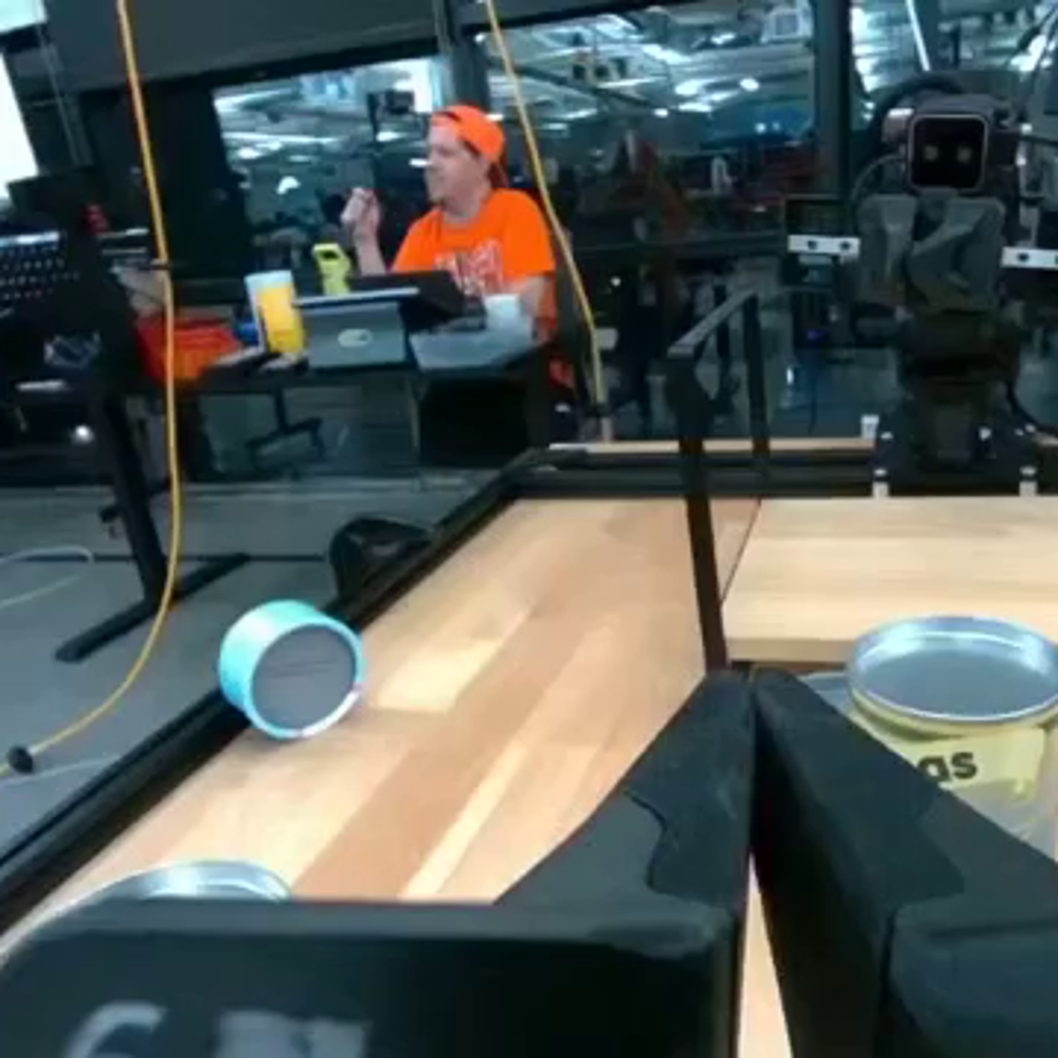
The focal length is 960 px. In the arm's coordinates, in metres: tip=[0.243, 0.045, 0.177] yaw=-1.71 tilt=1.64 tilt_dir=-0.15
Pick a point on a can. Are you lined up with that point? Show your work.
Can: pixel (959, 680)
Going straight down, the gripper lands: below the image
Offset right in the image ≈ 0.077 m
Offset up in the image ≈ 0.163 m
Image right, in the arm's axes = (cos(yaw), sin(yaw)) = (cos(-1.71), sin(-1.71)) = (-0.139, -0.990)
Image up, in the arm's axes = (-sin(yaw), cos(yaw)) = (0.990, -0.139)
Move = offset right × image right + offset up × image up = 0.077 × (-0.139, -0.990) + 0.163 × (0.990, -0.139) = (0.151, -0.099) m
Goal = tip + move = (0.243, 0.045) + (0.151, -0.099) = (0.394, -0.054) m
Distance to move = √(0.151² + (-0.099)²) = 0.181 m
Lined up (within 0.02 m)? 0.181 ≥ 0.02, so no
